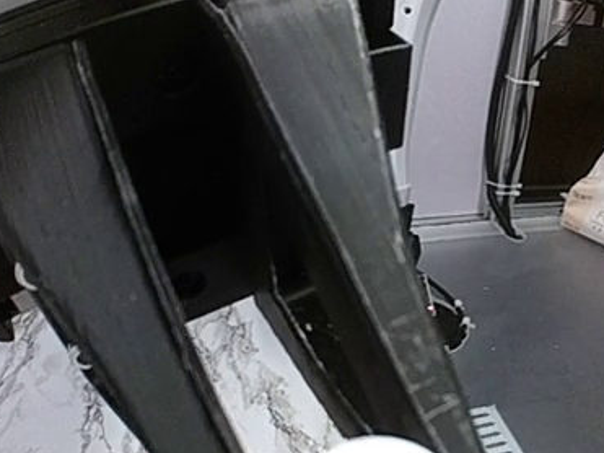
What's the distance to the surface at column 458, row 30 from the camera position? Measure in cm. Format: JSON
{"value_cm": 61.9}
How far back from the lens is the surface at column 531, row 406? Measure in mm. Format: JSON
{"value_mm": 421}
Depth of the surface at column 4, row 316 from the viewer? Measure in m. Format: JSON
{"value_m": 0.105}
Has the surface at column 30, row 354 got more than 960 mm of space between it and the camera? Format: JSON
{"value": false}
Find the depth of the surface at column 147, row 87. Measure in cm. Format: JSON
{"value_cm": 7.5}
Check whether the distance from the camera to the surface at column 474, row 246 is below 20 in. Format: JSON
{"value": false}
